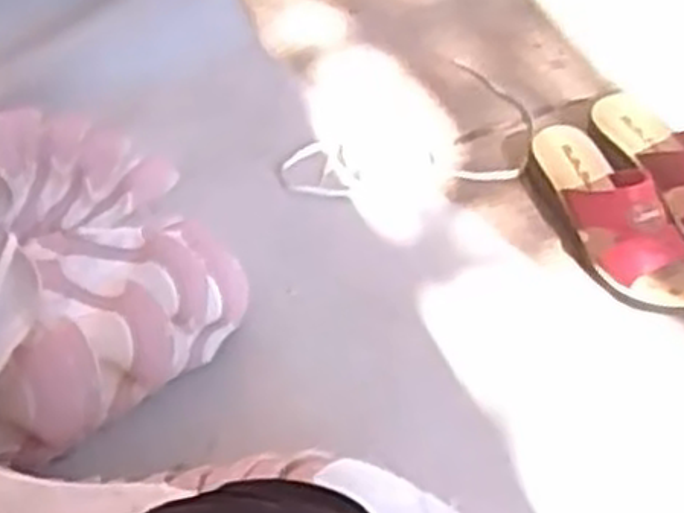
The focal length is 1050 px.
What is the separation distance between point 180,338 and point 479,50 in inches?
20.16

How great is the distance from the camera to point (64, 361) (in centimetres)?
75.4

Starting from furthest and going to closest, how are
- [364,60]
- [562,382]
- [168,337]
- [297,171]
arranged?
[364,60] → [297,171] → [562,382] → [168,337]

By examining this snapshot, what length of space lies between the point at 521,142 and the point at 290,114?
9.31 inches

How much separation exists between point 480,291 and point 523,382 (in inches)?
3.73

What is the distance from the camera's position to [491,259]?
99.9cm

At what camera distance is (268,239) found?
1.002 m

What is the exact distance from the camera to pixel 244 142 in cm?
106.1

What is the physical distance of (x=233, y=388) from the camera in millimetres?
905

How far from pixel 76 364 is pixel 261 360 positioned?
209mm

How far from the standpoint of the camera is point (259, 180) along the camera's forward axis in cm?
103.7

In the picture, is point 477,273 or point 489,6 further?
point 489,6

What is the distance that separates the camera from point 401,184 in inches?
40.74

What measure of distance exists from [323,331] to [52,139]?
28.8 centimetres

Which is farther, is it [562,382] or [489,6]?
[489,6]

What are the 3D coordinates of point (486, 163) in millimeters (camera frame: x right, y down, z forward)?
(143, -93, 1073)

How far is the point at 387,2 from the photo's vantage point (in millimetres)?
1228

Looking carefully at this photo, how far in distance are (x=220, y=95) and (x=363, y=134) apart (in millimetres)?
155

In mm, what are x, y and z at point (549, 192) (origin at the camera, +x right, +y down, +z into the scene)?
(196, -61, 1032)

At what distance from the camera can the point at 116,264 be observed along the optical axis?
0.837 m

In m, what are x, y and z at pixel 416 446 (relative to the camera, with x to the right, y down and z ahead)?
(0.060, 0.155, 0.861)

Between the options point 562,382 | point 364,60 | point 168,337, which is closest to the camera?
point 168,337

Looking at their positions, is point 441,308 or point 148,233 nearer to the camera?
point 148,233
